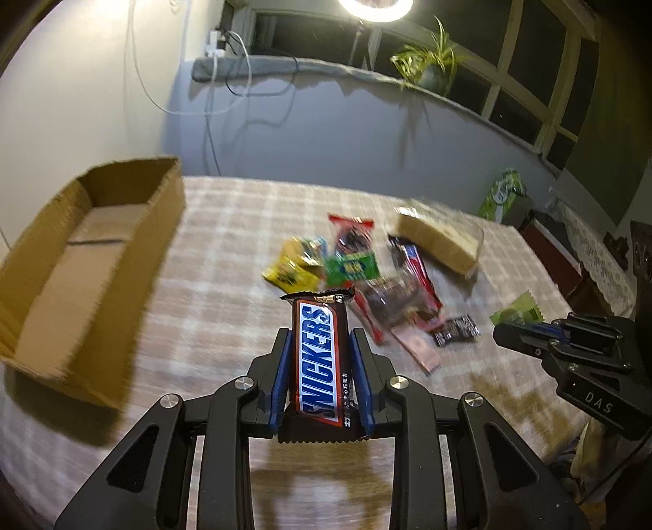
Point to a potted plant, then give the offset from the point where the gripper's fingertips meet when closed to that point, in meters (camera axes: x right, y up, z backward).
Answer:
[428, 69], offset (0.318, 0.635, -0.382)

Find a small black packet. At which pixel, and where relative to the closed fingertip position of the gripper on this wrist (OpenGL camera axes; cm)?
(454, 330), offset (12.3, -2.0, -7.2)

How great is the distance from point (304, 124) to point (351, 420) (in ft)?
2.409

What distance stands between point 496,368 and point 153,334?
0.994 ft

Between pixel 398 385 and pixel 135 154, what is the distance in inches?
24.52

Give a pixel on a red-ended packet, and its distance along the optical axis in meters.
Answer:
(352, 234), 0.240 meters

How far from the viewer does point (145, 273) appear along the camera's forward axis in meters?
0.167

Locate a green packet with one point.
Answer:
(352,267)

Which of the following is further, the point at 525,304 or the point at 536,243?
the point at 536,243

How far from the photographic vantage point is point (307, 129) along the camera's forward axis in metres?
0.649

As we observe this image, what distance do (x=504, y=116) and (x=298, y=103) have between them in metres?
1.640

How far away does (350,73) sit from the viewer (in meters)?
0.523

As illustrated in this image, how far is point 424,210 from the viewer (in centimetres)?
27.7

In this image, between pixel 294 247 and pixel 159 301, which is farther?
pixel 294 247

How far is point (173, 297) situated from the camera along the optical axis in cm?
18.4

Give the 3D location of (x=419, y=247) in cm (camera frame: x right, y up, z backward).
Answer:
(11.5, 2.7, -27.7)

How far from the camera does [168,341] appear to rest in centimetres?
15.6

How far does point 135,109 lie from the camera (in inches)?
13.30

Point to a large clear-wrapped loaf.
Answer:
(440, 242)

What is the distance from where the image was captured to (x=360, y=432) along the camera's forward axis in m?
0.086

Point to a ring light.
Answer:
(376, 5)

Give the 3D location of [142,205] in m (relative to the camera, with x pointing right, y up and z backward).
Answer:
(-0.229, 0.084, -0.254)

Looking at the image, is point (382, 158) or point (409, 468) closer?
point (409, 468)
